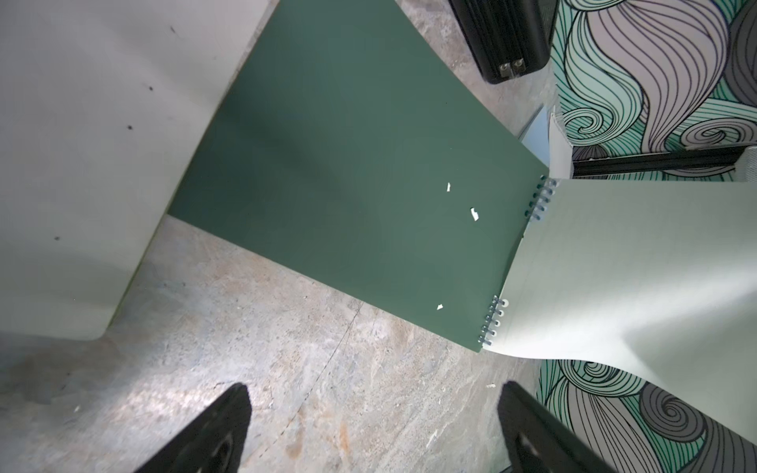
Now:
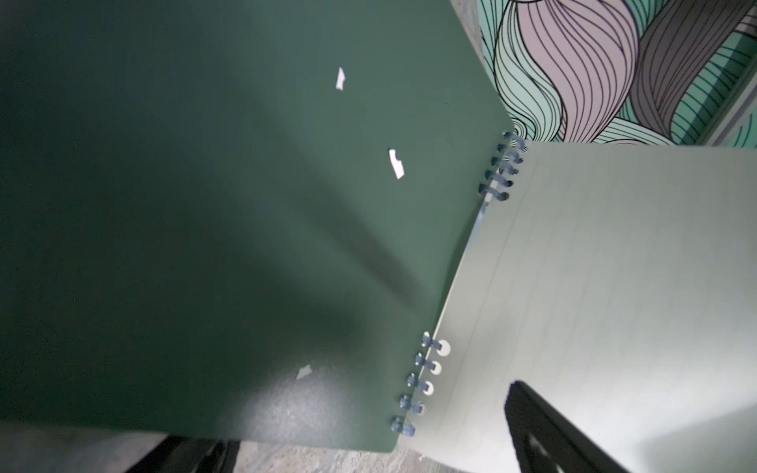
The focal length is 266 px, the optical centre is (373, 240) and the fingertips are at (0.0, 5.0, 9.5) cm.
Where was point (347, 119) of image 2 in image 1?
[442, 202]
